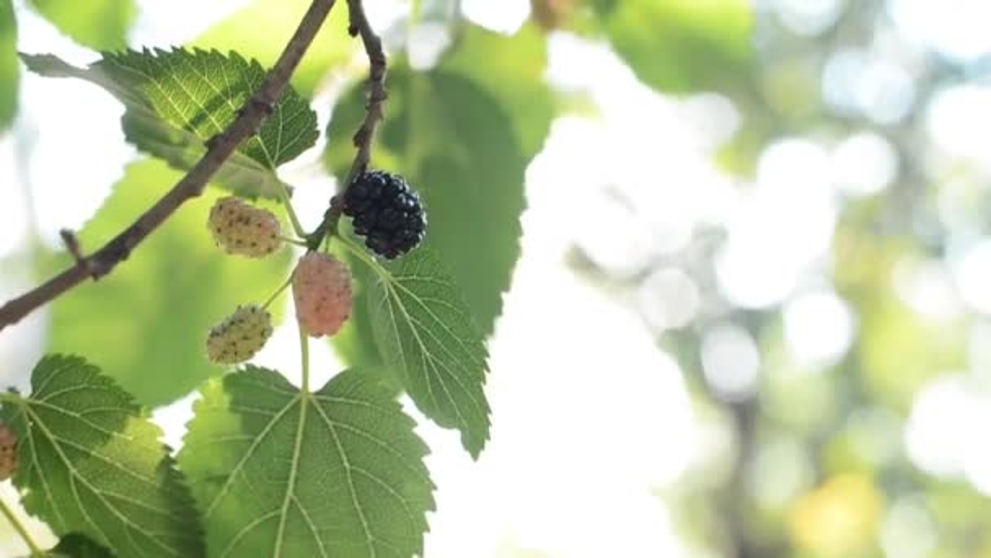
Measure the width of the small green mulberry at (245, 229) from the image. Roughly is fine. About 12 millimeters across.
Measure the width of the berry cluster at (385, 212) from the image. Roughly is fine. About 16 millimeters across.
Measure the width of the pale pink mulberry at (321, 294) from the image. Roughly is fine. About 12 millimeters across.
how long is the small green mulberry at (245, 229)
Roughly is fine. I'd put the small green mulberry at (245, 229) at 17 millimeters.
